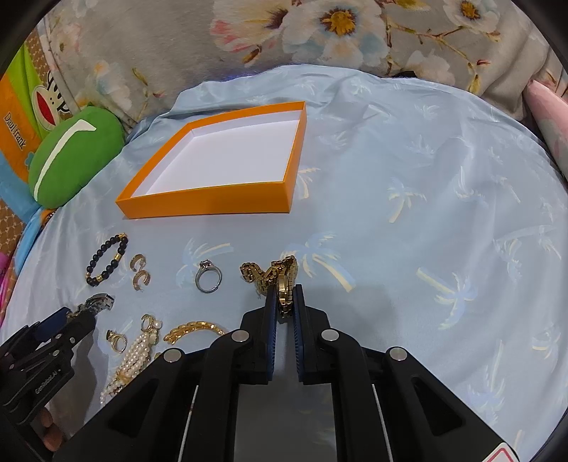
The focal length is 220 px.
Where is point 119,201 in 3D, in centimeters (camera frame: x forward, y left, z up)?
(19.6, 19.0, 4.2)

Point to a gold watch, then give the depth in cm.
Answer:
(280,277), 12.0 cm

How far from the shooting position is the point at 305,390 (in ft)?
0.307

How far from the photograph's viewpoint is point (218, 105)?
1.138 feet

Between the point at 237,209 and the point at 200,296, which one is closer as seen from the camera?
the point at 200,296

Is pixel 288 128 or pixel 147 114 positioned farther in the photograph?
pixel 147 114

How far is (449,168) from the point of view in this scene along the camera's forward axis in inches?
6.93

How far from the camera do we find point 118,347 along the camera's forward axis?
0.385 ft

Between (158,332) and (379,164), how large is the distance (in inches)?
9.54

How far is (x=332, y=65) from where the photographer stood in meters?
0.349

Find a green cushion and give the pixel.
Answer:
[74, 156]

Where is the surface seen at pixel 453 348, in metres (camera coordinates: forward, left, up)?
(0.087, -0.097, -0.063)

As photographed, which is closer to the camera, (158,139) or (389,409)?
(389,409)

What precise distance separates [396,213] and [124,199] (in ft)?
0.879

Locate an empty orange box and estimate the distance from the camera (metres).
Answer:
[209,204], 0.182 metres

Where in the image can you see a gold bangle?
(193,327)

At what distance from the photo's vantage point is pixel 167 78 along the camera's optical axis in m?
0.364

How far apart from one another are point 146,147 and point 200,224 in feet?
1.069

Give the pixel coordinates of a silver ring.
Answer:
(208, 276)

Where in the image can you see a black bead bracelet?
(106, 259)

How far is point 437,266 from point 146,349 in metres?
0.203

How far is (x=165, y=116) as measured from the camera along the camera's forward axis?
1.342 ft

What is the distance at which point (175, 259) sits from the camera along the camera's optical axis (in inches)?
6.52
